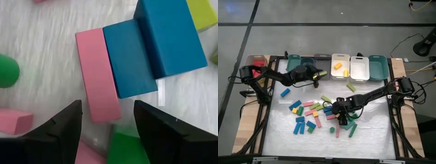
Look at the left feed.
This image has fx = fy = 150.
- sideways and vertical correction to aim the gripper at the pink bar @ column 96, row 74? [centimetres] Positive means left and down.
= [0.7, -2.0]
- sideways and vertical correction to aim the gripper at the blue block @ column 129, row 59? [centimetres] Use signs: + is left and down.
= [-1.8, -3.2]
- What's the forward offset of the blue block @ column 129, row 59 from the fingertips along the tool axis? [centimetres]
= 1.8
